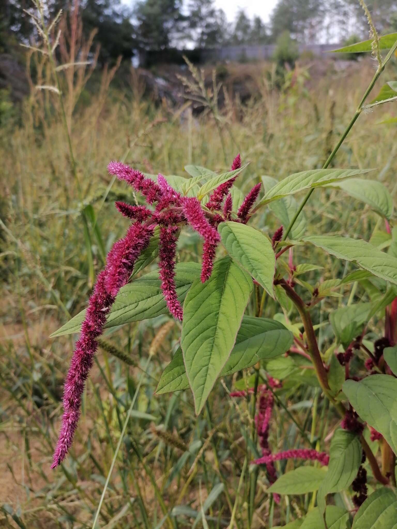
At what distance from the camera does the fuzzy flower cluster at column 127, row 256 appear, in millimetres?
about 336 mm
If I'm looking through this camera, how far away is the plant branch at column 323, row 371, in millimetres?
about 492 mm
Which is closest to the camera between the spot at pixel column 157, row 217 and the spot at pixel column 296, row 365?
the spot at pixel column 157, row 217
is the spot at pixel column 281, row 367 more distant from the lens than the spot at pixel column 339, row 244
yes
